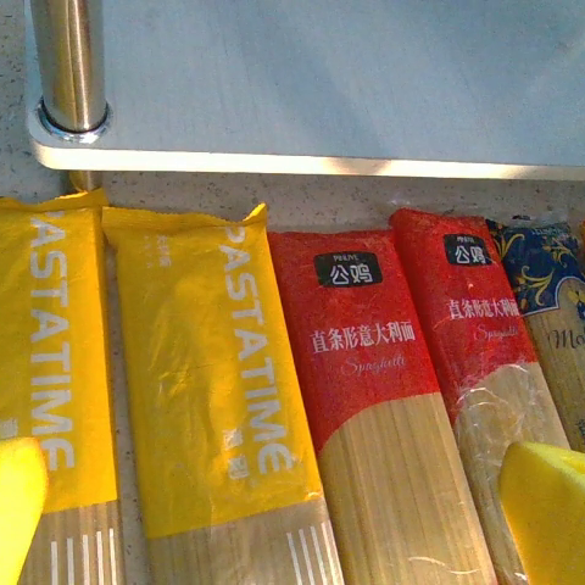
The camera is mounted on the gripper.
When the inner yellow pack @ (205, 379) and the metal leg @ (71, 62) are slid together sideways, which edge of the metal leg @ (71, 62) makes contact, left or right?
[A] left
[B] right

B

Would a block dropped immediately to the image-left of the inner yellow pack @ (205, 379) crowd the space between the inner yellow pack @ (205, 379) and the outer yellow pack @ (3, 330)?
[A] no
[B] yes

B

If y counts upward from the bottom of the image, does max(y of the metal leg @ (71, 62), y of the inner yellow pack @ (205, 379)) equal the y of the metal leg @ (71, 62)?
[A] yes
[B] no

A

